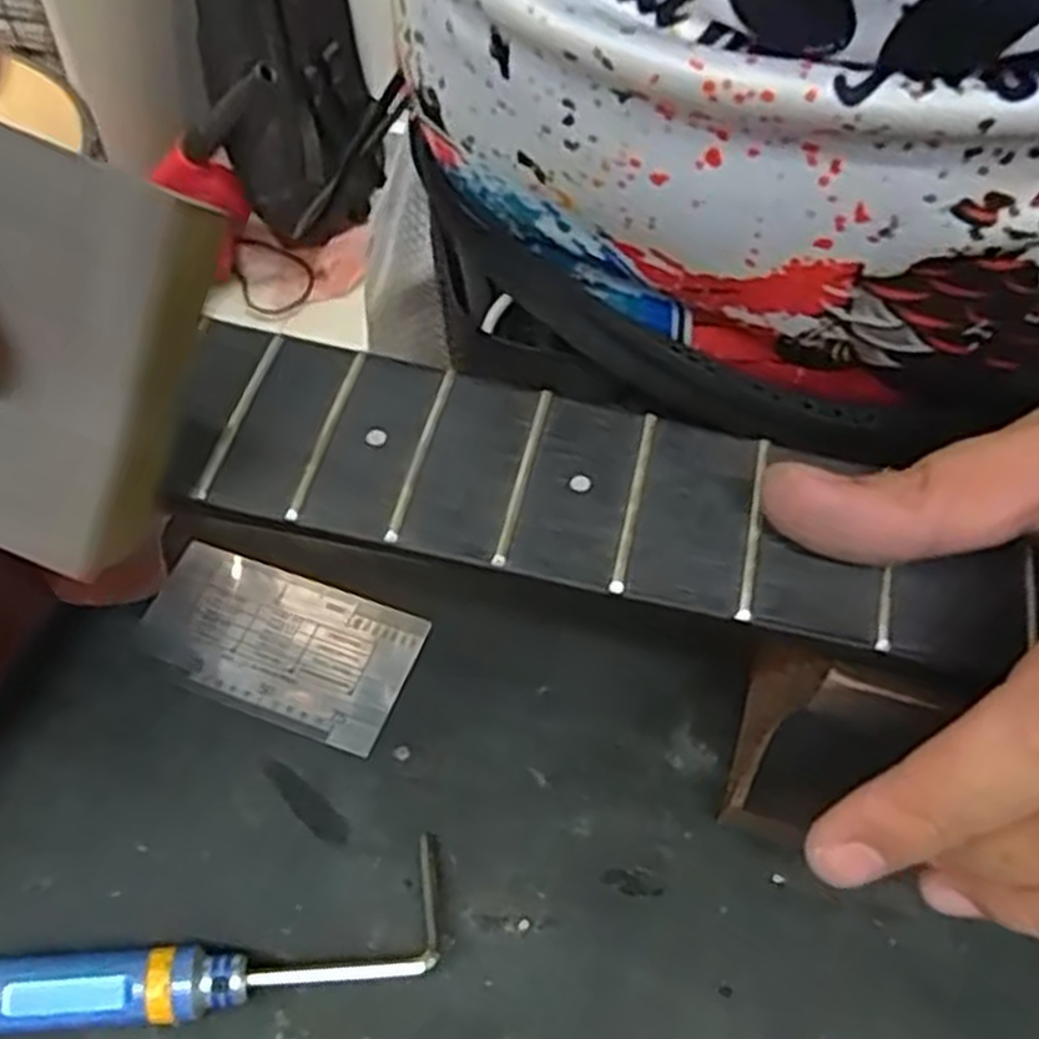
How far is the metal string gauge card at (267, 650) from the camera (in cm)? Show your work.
Opposite edges: (159, 593), (400, 693)
Physical span ≈ 8.5 cm
Span in pixels = √((400 - 159)² + (693 - 593)²) = 261 px
Focal length ≈ 940 px
Depth = focal length × physical span / span in pixels = 940 × 8.5 / 261 = 30.6 cm
